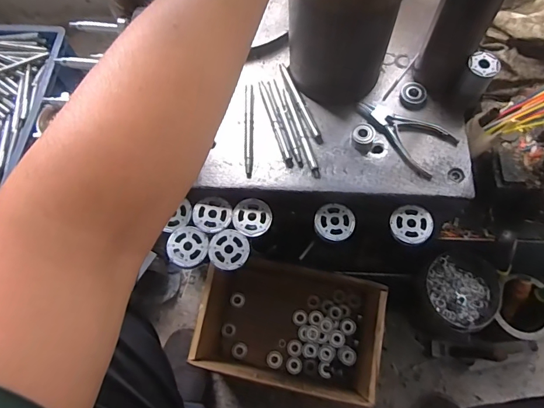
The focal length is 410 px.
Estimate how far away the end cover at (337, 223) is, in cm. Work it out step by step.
Edge pixels: (313, 223), (355, 223)
Real size ≈ 5.6 cm
Apparent size = 355 - 313 = 42 px
Depth = focal length * real size / apparent size = 410 * 5.6 / 42 = 54.7 cm
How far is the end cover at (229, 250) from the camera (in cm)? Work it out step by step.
Edge pixels: (229, 228), (229, 271)
Real size ≈ 5.5 cm
Apparent size = 271 - 228 = 43 px
Depth = focal length * real size / apparent size = 410 * 5.5 / 43 = 52.4 cm
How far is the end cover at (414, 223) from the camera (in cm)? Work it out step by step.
Edge pixels: (389, 225), (434, 225)
Real size ≈ 5.8 cm
Apparent size = 434 - 389 = 45 px
Depth = focal length * real size / apparent size = 410 * 5.8 / 45 = 52.8 cm
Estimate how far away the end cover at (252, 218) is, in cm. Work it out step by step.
Edge pixels: (232, 218), (272, 218)
Real size ≈ 5.4 cm
Apparent size = 272 - 232 = 40 px
Depth = focal length * real size / apparent size = 410 * 5.4 / 40 = 55.4 cm
